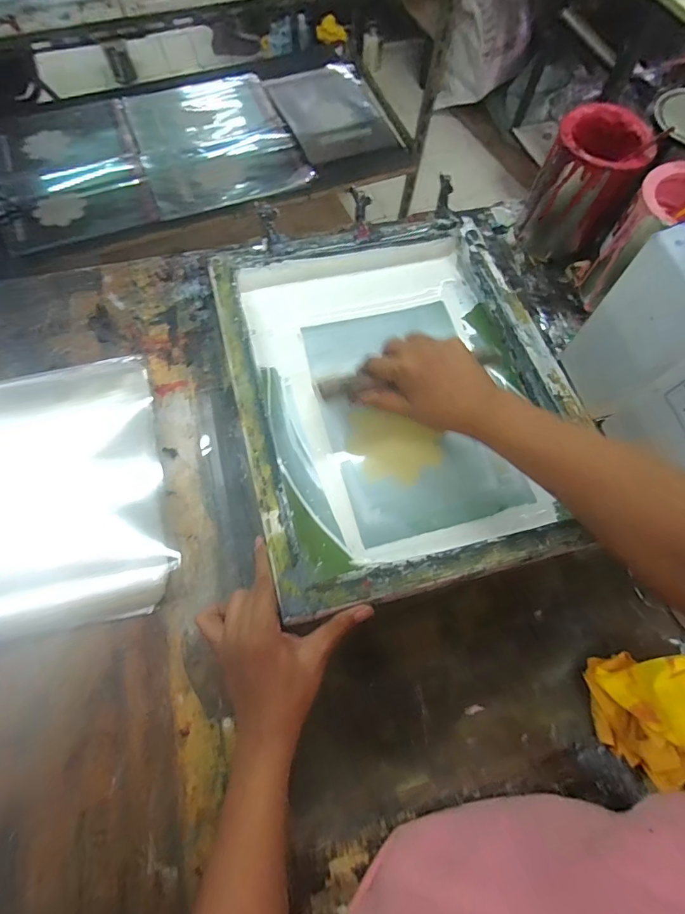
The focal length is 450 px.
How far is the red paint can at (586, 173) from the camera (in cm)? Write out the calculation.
Edges: (620, 105), (542, 263)
Physical span ≈ 22.8 cm
Span in pixels = √((620 − 542)² + (263 − 105)²) = 176 px
Depth = focal length × physical span / span in pixels = 450 × 22.8 / 176 = 58.3 cm
